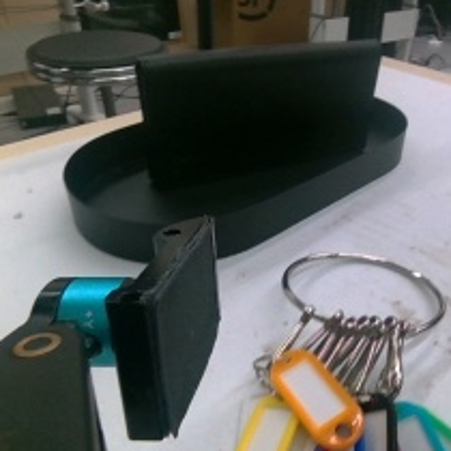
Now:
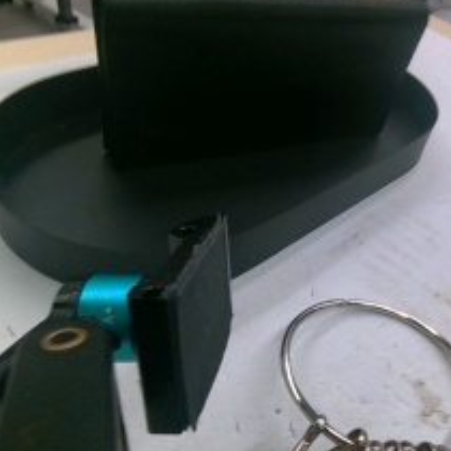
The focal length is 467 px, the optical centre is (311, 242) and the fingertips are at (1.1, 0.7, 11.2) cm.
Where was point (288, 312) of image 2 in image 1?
[289, 263]
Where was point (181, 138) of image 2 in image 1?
[205, 163]
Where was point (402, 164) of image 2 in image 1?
[380, 164]
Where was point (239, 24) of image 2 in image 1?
[238, 73]
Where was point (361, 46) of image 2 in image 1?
[334, 79]
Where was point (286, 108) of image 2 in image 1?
[282, 132]
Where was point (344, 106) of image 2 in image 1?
[328, 127]
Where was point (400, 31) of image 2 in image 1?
[361, 64]
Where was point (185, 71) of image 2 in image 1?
[203, 111]
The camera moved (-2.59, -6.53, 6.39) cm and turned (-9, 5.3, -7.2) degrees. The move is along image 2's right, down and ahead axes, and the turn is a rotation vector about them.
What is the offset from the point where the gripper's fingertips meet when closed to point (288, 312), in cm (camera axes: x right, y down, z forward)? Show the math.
Same point in image 1: (289, 263)
Lens distortion: small
Corrected for the turn = (289, 263) rotated by (9, -5.3, 7.2) degrees = (247, 184)
Disparity in y = 184 − 312 = -128 px
Pixels from centre = 184 − 242 = -58 px
Depth = (focal length × move down − pixels from centre × move ahead) ÷ disparity = (467 × (-6.53) − (-58) × 6.39) ÷ (-128) = (-3049.51 − (-370.62)) ÷ (-128) = -2678.89 ÷ (-128) = 20.9 cm
Right of the camera = (x − centre x) × depth ÷ focal length = (288 − 311) × 20.9 ÷ 467 = -1.0 cm
Down from the camera = (y − centre y) × depth ÷ focal length = (312 − 242) × 20.9 ÷ 467 = 3.1 cm
Offset = (right, down, depth) − fingertips = (-1.0, 3.1, 20.9) − (1.1, 0.7, 11.2) = (-2.1, 2.4, 9.7) cm
Between the fingers? no
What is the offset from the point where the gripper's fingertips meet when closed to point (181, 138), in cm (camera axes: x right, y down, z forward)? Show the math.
Same point in image 1: (205, 163)
Lens distortion: small
Corrected for the turn = (205, 163) rotated by (9, -5.3, 7.2) degrees = (169, 65)
Disparity in y = 65 − 138 = -73 px
Pixels from centre = 65 − 242 = -177 px
Depth = (focal length × move down − pixels from centre × move ahead) ÷ disparity = (467 × (-6.53) − (-177) × 6.39) ÷ (-73) = (-3049.51 − (-1131.03)) ÷ (-73) = -1918.48 ÷ (-73) = 26.3 cm
Right of the camera = (x − centre x) × depth ÷ focal length = (181 − 311) × 26.3 ÷ 467 = -7.3 cm
Down from the camera = (y − centre y) × depth ÷ focal length = (138 − 242) × 26.3 ÷ 467 = -5.9 cm
Offset = (right, down, depth) − fingertips = (-7.3, -5.9, 26.3) − (1.1, 0.7, 11.2) = (-8.4, -6.6, 15.1) cm
Between the fingers? no
